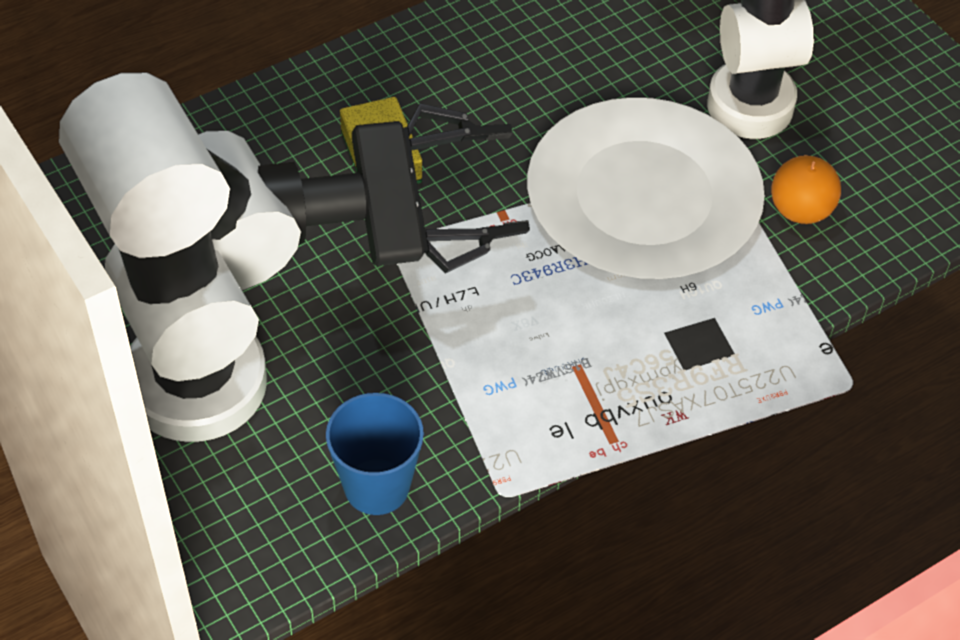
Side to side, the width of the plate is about 0.25 meters.
